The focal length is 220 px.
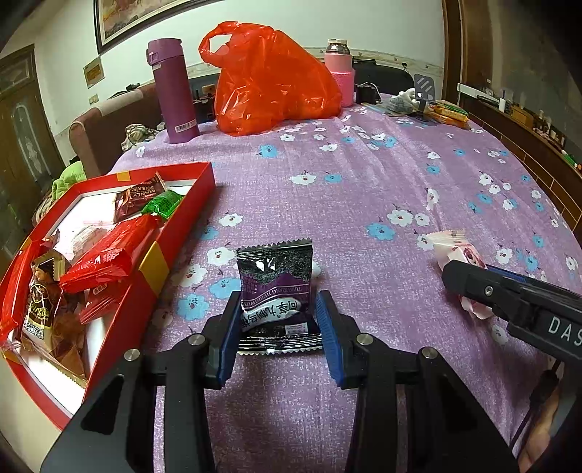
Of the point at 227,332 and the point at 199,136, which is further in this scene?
the point at 199,136

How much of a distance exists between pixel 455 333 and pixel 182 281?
184 mm

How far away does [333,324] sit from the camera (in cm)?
8.7

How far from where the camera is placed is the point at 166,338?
113mm

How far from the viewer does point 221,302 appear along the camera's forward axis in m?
0.133

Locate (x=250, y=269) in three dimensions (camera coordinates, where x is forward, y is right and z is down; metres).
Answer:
(0.118, -0.016, 0.016)

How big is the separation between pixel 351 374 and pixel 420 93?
599mm

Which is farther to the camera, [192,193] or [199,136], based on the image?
[199,136]

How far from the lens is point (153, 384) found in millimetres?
61

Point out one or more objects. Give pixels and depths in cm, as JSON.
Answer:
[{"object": "red box", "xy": [175, 232], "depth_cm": 15.6}, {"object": "orange plastic bag", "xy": [269, 79], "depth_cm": 32.1}, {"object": "dark purple snack packet", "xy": [275, 287], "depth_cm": 11.1}, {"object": "purple flask", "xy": [171, 91], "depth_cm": 30.0}]

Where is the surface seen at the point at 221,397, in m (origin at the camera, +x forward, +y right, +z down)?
(0.090, -0.030, 0.080)

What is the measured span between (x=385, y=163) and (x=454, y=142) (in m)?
0.232

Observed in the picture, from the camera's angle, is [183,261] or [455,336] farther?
[183,261]

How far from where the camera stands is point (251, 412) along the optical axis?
84mm

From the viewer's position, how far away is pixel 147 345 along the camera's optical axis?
0.357 feet

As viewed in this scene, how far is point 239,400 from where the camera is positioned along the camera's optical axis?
0.293 ft

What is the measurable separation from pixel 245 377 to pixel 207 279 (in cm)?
7.1

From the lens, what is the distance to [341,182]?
22.5 centimetres
